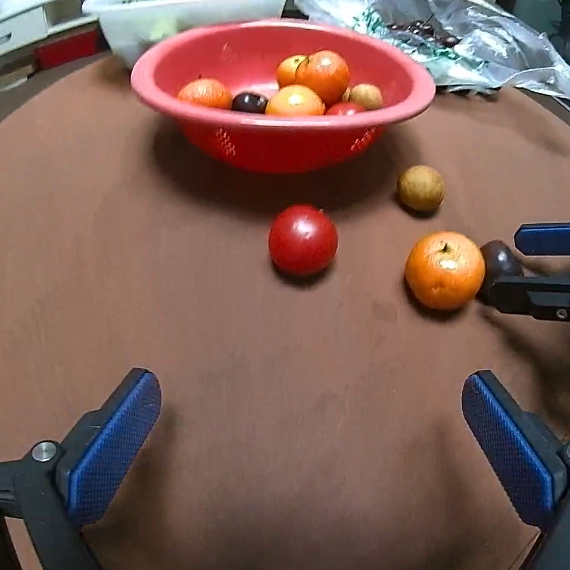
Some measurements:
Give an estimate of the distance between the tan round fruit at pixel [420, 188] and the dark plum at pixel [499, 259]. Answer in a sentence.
The direct distance between the tan round fruit and the dark plum works out to 6.1 cm.
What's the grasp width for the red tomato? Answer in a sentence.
To grasp the red tomato, the gripper must open about 3.1 cm.
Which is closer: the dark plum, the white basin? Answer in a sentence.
Between the dark plum and the white basin, the one more in the foreground is the dark plum.
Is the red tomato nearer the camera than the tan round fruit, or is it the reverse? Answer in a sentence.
Comparing the red tomato with the tan round fruit, the nearer to the camera is the red tomato.
